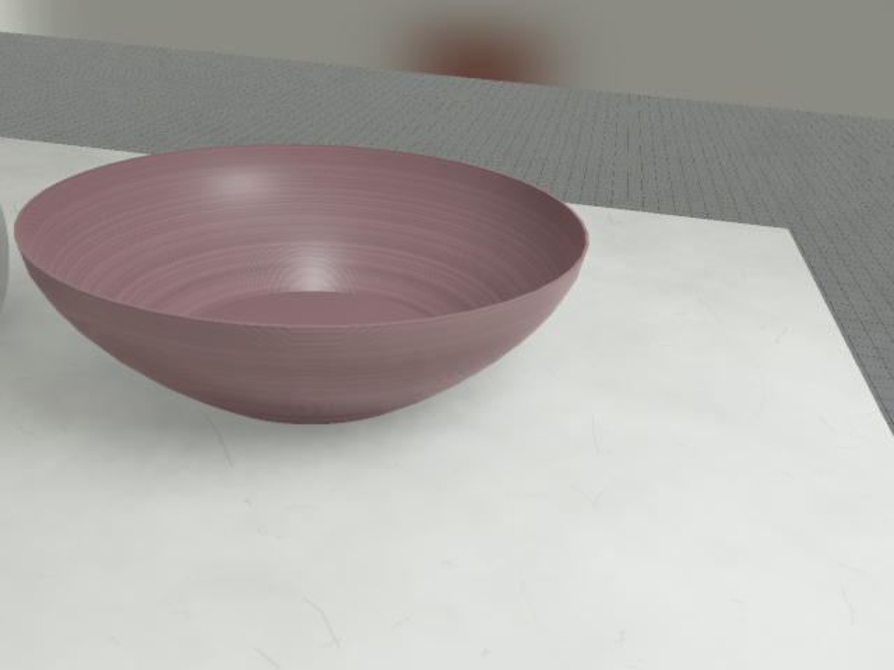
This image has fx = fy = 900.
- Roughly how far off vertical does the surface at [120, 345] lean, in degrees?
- around 30°
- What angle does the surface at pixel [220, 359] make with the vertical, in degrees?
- around 25°
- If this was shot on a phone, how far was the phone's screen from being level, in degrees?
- around 65°
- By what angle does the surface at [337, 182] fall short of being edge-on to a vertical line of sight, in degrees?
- around 28°
